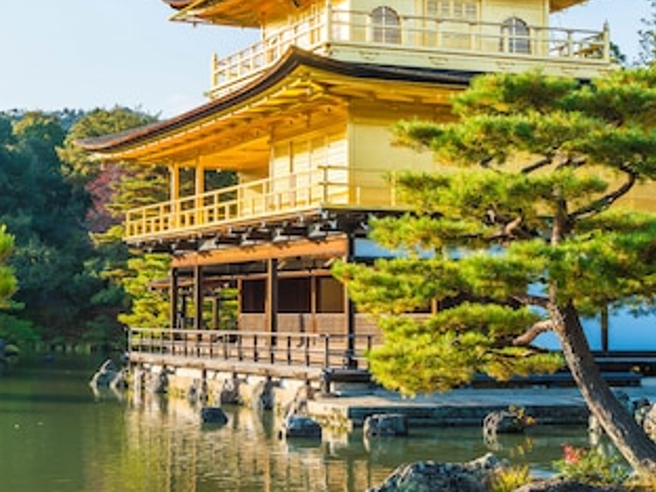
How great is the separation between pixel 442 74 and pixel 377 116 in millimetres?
1351

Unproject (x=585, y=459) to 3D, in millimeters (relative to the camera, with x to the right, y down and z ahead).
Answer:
(2271, 1889, 12003)

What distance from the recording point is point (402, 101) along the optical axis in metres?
21.4

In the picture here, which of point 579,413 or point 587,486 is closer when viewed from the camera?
point 587,486

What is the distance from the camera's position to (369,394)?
19.4 m

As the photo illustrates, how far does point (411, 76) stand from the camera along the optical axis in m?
20.3

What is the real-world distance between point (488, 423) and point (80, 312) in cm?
3114

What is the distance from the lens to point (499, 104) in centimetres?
1238

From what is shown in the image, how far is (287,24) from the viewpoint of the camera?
25.5m

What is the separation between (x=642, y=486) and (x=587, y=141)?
2.95m

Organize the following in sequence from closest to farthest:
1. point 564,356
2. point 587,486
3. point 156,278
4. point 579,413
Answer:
point 587,486 → point 564,356 → point 579,413 → point 156,278

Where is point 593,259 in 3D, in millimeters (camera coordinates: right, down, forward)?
(2225, 110, 11314)

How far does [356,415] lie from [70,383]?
13.1m

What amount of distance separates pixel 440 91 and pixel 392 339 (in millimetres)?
9098

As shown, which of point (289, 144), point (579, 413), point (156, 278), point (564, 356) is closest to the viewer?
point (564, 356)

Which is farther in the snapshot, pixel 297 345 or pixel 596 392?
pixel 297 345

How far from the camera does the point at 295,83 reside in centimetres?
2048

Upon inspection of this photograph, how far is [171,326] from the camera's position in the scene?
2889cm

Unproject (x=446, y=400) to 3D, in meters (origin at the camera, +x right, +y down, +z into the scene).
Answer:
(1.71, 2.24, 19.40)

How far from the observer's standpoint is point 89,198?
5057 cm

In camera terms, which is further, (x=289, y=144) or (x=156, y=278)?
(x=156, y=278)

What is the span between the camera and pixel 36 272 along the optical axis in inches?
1749

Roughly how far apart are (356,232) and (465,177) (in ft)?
27.8
